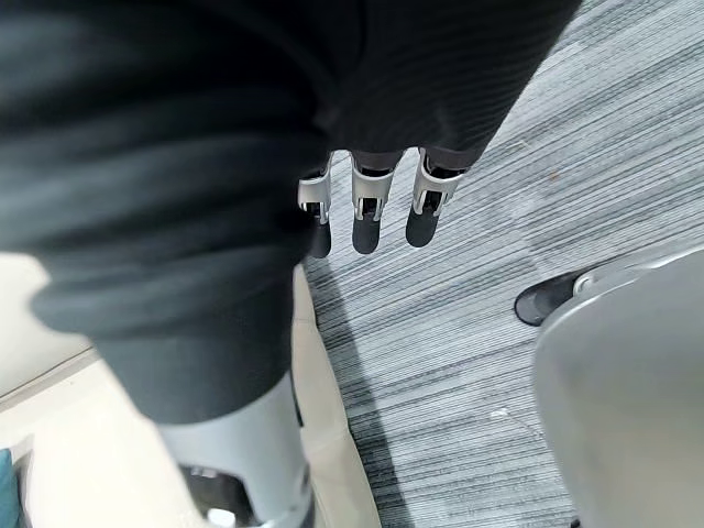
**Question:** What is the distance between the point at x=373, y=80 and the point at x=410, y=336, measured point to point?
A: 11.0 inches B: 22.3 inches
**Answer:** B: 22.3 inches

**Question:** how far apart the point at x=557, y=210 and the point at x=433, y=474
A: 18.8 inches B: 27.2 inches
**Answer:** A: 18.8 inches

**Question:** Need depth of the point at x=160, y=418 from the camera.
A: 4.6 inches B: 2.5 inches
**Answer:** B: 2.5 inches

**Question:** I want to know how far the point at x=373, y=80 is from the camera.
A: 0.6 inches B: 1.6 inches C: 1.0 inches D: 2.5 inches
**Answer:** D: 2.5 inches

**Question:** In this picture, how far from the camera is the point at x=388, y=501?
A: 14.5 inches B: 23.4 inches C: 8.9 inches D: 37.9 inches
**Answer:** B: 23.4 inches

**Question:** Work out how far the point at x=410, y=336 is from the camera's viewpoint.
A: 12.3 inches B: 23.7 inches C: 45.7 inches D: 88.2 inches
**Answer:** B: 23.7 inches

